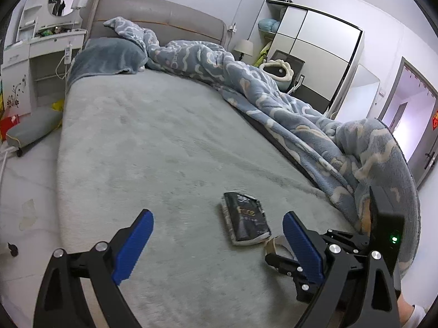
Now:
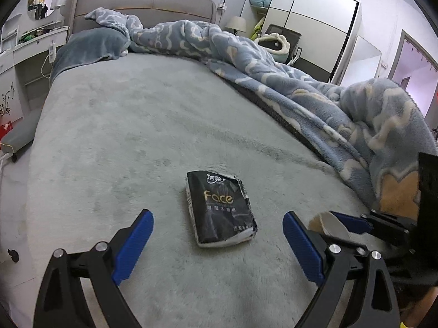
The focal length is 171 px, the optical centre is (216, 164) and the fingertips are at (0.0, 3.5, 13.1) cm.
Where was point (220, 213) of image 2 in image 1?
[248, 222]
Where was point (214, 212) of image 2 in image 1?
[245, 220]
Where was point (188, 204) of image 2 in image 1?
[225, 215]
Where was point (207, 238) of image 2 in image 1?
[241, 237]
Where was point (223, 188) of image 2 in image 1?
[248, 205]
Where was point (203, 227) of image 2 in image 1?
[238, 230]
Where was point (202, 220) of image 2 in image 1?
[237, 225]
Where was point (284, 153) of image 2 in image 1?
[287, 180]
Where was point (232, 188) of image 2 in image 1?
[254, 205]
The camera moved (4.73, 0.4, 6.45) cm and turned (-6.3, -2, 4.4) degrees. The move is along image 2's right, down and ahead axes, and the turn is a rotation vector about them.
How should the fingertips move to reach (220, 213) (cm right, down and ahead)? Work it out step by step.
In image 1: (248, 222)
Lens distortion: small
Without the rotation = (248, 222) rotated by (6.3, 2, -4.4) degrees = (257, 199)
Parallax in x = 257 - 220 = 37 px
Pixels from centre = 257 - 216 = 41 px
Depth = (focal length * move right - pixels from centre * move ahead) / parallax = (171 * 4.73 - 41 * 6.45) / 37 = (808.83 - 264.45) / 37 = 544.38 / 37 = 14.7 cm
Right of the camera = (x - centre x) * depth / focal length = (220 - 216) * 14.7 / 171 = 0.3 cm
Down from the camera = (y - centre y) * depth / focal length = (213 - 164) * 14.7 / 171 = 4.2 cm
Offset = (right, down, depth) - fingertips = (0.3, 4.2, 14.7) - (0.0, 3.5, 13.1) = (0.3, 0.7, 1.6) cm
Between the fingers? maybe
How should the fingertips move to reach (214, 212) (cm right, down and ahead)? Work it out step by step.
In image 1: (245, 220)
Lens distortion: small
Without the rotation = (245, 220) rotated by (6.3, 2, -4.4) degrees = (254, 198)
Parallax in x = 254 - 214 = 40 px
Pixels from centre = 254 - 216 = 38 px
Depth = (focal length * move right - pixels from centre * move ahead) / parallax = (171 * 4.73 - 38 * 6.45) / 40 = (808.83 - 245.1) / 40 = 563.73 / 40 = 14.1 cm
Right of the camera = (x - centre x) * depth / focal length = (214 - 216) * 14.1 / 171 = -0.2 cm
Down from the camera = (y - centre y) * depth / focal length = (212 - 164) * 14.1 / 171 = 4.0 cm
Offset = (right, down, depth) - fingertips = (-0.2, 4.0, 14.1) - (0.0, 3.5, 13.1) = (-0.2, 0.5, 1.0) cm
Between the fingers? maybe
